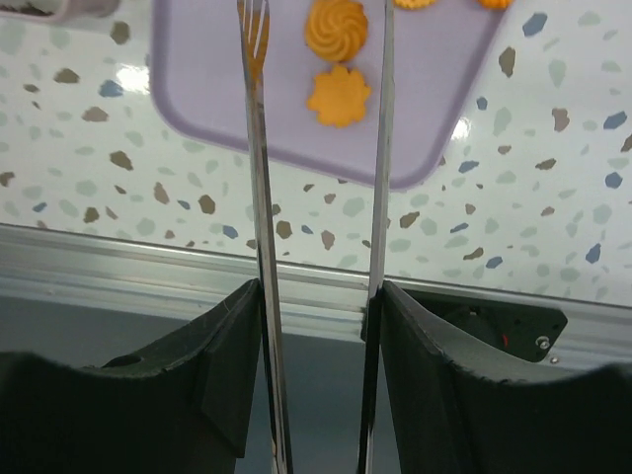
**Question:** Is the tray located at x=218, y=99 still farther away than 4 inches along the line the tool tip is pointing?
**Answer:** Yes

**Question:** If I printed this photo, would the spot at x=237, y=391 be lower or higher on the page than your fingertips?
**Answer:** Lower

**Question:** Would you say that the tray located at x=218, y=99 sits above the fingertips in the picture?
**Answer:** Yes

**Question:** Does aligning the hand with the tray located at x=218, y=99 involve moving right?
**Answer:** No

